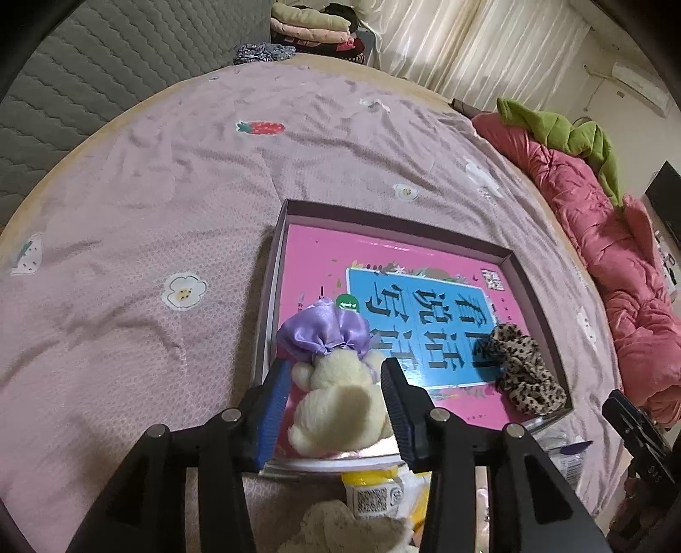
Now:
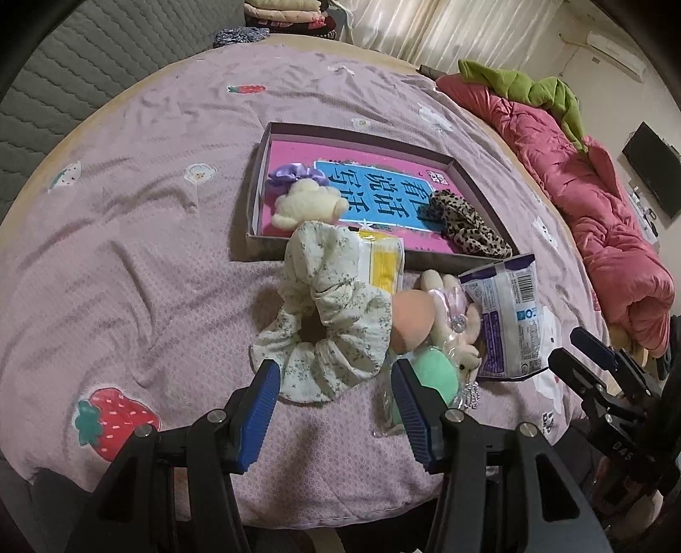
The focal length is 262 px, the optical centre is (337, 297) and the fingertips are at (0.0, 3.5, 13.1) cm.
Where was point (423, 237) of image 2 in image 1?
[477, 396]
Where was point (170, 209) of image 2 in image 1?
[146, 347]
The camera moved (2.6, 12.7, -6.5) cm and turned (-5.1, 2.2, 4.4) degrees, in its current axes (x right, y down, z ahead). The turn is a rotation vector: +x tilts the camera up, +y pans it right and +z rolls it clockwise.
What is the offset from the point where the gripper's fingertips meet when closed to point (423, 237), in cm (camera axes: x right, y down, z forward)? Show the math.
Match in image 1: (477, 396)
Lens distortion: too large to triangulate
Depth by eye ≈ 27.2 cm
Right of the camera ≈ 9.5 cm
Down from the camera ≈ -6.7 cm
Offset = (right, down, depth) − fingertips = (9.5, -6.7, 27.2) − (0.0, 3.5, 13.1) = (9.5, -10.2, 14.1) cm
If I closed now, would that point be between the fingertips? no
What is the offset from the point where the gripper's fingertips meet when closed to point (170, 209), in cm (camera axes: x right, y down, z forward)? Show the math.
Match in image 1: (146, 347)
Lens distortion: too large to triangulate
Depth by eye ≈ 21.4 cm
Right of the camera ≈ -16.9 cm
Down from the camera ≈ -9.0 cm
Offset = (right, down, depth) − fingertips = (-16.9, -9.0, 21.4) − (0.0, 3.5, 13.1) = (-16.9, -12.5, 8.3) cm
If I closed now, would that point be between the fingertips? no
